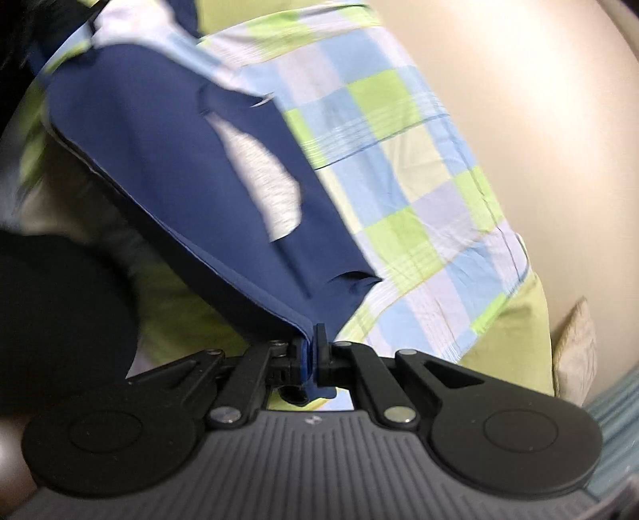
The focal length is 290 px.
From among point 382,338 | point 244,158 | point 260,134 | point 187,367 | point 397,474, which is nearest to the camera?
point 397,474

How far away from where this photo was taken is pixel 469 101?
85.8 cm

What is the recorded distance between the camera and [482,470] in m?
0.036

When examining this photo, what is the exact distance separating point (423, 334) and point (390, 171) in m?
0.386

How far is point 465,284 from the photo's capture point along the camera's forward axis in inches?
26.29

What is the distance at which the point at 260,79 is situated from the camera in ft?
2.174

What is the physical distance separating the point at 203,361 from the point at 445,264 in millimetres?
691

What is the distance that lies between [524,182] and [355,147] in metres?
0.717

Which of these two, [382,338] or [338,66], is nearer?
[382,338]

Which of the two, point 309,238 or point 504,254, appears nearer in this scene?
point 309,238

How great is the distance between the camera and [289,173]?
0.445 m

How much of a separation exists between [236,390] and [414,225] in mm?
683

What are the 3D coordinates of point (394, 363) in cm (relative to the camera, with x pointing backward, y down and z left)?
(-8.9, 3.4, -2.7)

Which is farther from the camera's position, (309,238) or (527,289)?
(527,289)

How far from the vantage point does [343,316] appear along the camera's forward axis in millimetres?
421

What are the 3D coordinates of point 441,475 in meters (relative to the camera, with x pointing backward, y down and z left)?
(-0.038, 0.038, -0.023)

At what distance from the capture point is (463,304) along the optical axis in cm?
65.6

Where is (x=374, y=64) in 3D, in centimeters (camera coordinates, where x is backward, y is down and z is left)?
(-67.5, -51.6, -17.0)

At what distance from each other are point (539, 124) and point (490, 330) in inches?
32.52

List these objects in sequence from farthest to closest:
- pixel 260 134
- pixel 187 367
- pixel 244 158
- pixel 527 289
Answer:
pixel 527 289 > pixel 260 134 > pixel 244 158 > pixel 187 367

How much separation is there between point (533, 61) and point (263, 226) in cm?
129.3

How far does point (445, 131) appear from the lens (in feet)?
2.273

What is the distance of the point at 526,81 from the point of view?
2.601 ft
